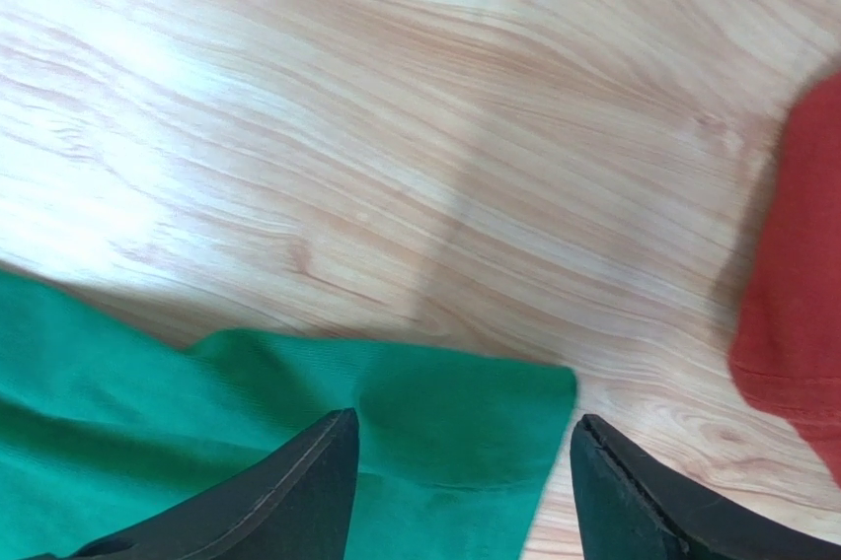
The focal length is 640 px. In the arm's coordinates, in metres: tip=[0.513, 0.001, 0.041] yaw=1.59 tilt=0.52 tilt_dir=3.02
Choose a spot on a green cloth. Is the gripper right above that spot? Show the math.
Green cloth: at (36, 425)
Going straight down, the gripper lands at: (457, 396)
Gap right in the picture ≈ -0.103 m
Gap up in the picture ≈ 0.000 m
Picture right, in the arm's axes = (cos(yaw), sin(yaw)) = (cos(1.59), sin(1.59)) = (-0.019, 1.000)
Picture up, in the arm's axes = (-sin(yaw), cos(yaw)) = (-1.000, -0.019)
Move = gap right · picture right + gap up · picture up = -0.103 · (-0.019, 1.000) + 0.000 · (-1.000, -0.019) = (0.002, -0.103) m
New position = tip + move = (0.513, 0.001) + (0.002, -0.103) = (0.515, -0.102) m
Length of the move = √(0.002² + (-0.103)²) = 0.103 m
Lined up (within 0.02 m)? 0.103 ≥ 0.02, so no
